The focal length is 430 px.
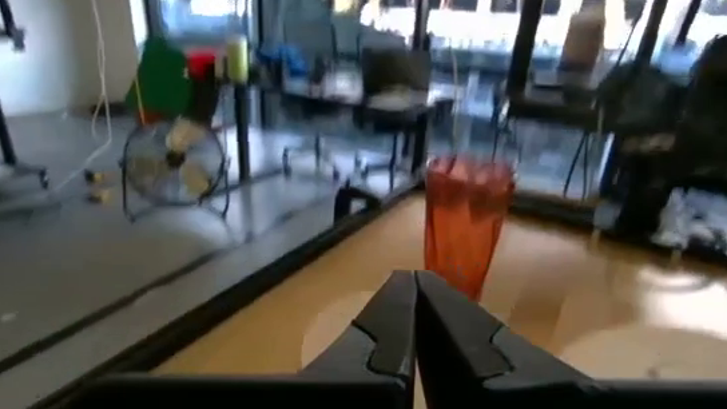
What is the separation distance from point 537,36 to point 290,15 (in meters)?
3.341

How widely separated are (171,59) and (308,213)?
1.390 meters

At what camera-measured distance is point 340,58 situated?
12.531 ft

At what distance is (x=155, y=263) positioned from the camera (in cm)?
212.8

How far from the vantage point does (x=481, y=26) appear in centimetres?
320.9

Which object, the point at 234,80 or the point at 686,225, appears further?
the point at 234,80

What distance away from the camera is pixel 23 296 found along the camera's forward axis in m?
1.828

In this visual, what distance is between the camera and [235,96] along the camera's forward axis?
9.584 feet

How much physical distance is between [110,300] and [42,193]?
58.94 inches

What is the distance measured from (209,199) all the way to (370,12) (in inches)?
79.96

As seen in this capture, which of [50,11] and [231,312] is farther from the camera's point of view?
[50,11]

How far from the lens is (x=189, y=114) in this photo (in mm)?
2892

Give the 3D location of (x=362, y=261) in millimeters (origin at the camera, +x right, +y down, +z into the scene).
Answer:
(-1, 75, 568)

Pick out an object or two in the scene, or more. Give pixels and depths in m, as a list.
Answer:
- orange cup [468,225]: 0.427 m

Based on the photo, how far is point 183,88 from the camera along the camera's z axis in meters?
2.869

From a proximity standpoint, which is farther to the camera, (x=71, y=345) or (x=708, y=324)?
(x=71, y=345)

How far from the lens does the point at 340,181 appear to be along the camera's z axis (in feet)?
11.111

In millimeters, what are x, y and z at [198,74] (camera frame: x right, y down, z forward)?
(-1055, -830, 2771)
